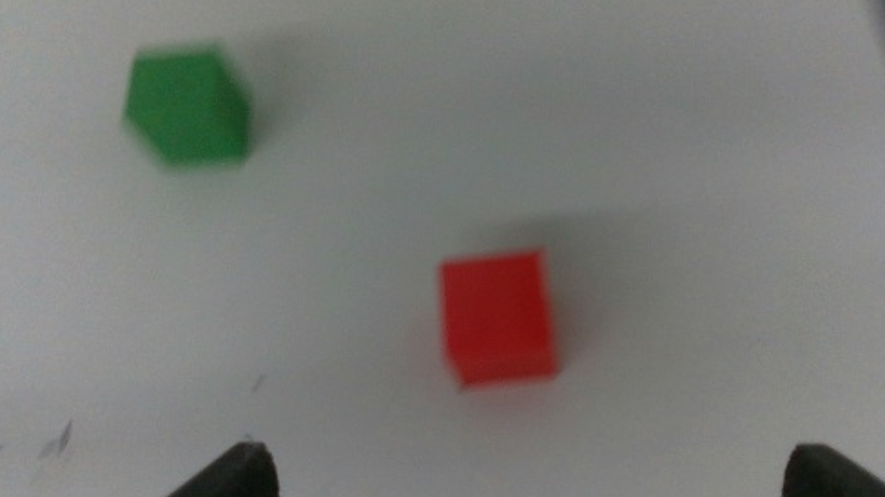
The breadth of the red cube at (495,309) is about 4.9 cm.
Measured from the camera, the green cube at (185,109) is 44.8 cm away.
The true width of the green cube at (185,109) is 6.7 cm.
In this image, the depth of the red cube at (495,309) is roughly 37.3 cm.
